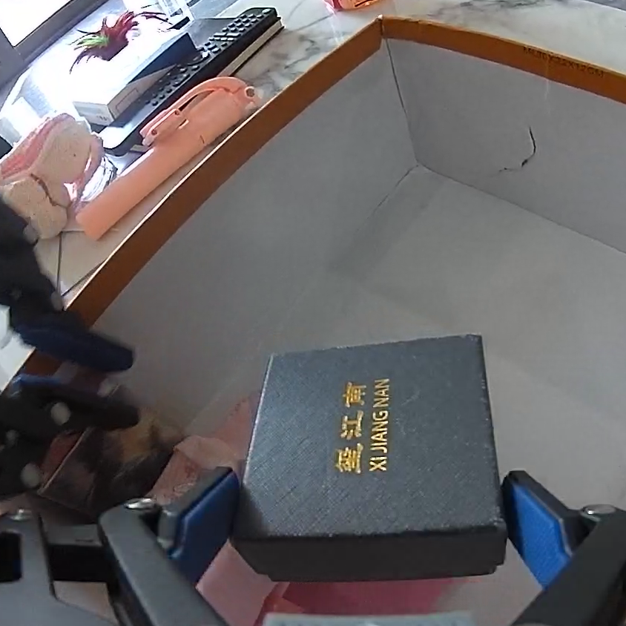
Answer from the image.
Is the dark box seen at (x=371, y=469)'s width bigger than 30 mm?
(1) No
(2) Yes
(2)
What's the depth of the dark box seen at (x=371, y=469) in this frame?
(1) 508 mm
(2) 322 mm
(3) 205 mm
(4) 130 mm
(4)
